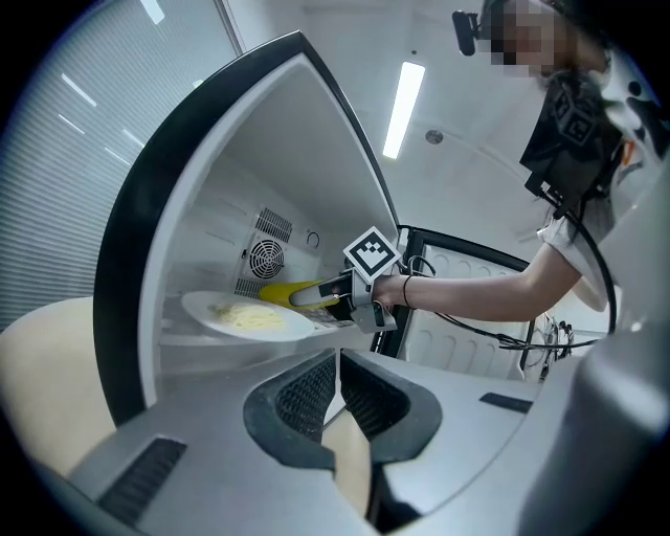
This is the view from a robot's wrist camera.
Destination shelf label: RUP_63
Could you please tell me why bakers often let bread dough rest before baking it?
Resting gives the yeast time to produce gas, which makes the dough rise and the bread lighter.
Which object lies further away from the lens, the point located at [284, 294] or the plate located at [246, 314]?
I think the point located at [284, 294].
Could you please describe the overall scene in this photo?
A person wearing a head-mounted device reaches into an open fridge-like compartment with a gripper device on their hand. Inside are a white plate holding pale food and a yellow object near the gripper. The setting is a bright room with white walls and ceiling lights, and the dark jaws of another gripper are in the foreground.
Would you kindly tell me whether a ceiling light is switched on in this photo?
Yes, a bright ceiling light is switched on.
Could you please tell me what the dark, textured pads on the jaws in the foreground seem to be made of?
They seem to be made of rubber or a similar flexible plastic.
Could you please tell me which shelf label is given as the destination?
RUP_63
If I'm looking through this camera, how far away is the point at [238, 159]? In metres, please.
About 0.197 m from the camera.
